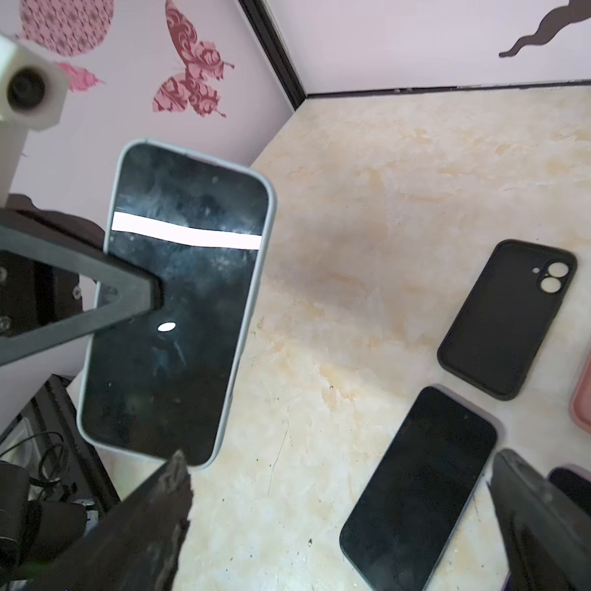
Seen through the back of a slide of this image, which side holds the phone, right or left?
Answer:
right
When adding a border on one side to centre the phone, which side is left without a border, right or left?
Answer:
right
